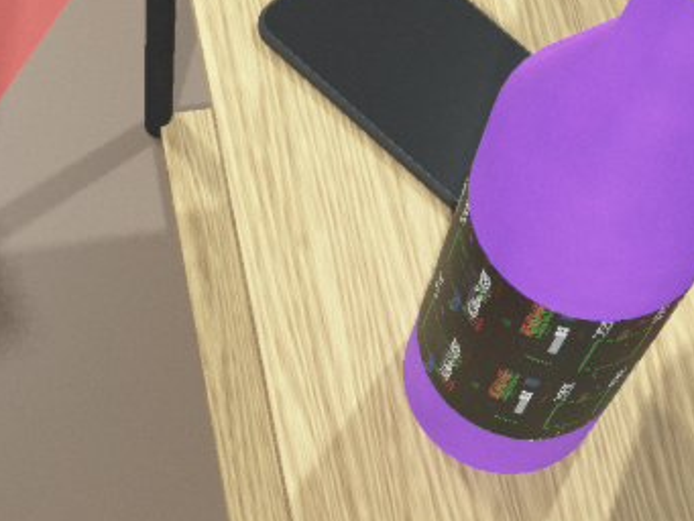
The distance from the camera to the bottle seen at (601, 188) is 467 millimeters.
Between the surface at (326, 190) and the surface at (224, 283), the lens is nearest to the surface at (326, 190).
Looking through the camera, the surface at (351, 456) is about 651 millimeters away.
